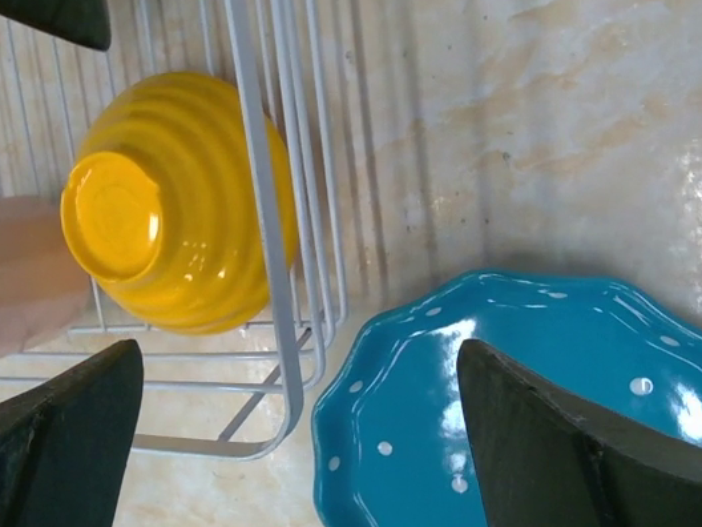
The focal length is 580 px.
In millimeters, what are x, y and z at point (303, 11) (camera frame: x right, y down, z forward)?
(-23, -118, 269)

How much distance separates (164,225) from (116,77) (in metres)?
0.133

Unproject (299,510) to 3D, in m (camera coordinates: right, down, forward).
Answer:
(-0.029, 0.135, 0.311)

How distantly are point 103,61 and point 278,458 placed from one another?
0.781 ft

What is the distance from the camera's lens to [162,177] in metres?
0.224

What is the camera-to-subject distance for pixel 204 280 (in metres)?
0.239

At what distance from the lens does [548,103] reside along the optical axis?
242 mm

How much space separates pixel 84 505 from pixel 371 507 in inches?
8.07

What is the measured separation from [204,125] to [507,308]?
14.8 centimetres

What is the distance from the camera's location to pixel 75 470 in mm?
101

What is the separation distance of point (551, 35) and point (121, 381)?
0.210 meters

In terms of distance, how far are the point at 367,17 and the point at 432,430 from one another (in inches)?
7.51

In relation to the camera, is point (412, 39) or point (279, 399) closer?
point (412, 39)

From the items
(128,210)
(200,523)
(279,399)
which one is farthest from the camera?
(200,523)

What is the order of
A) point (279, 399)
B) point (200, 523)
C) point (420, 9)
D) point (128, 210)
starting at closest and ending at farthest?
1. point (128, 210)
2. point (420, 9)
3. point (279, 399)
4. point (200, 523)

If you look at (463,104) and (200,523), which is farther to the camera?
(200,523)

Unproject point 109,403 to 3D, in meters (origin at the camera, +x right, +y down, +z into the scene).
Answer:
(-0.051, 0.030, 0.118)

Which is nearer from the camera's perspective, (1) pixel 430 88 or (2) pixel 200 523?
(1) pixel 430 88

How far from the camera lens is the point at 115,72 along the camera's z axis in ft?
1.008

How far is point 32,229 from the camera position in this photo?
0.277m

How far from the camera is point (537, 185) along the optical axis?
248 millimetres

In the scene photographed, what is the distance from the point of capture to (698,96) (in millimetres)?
225

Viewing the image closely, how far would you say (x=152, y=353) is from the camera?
328 mm
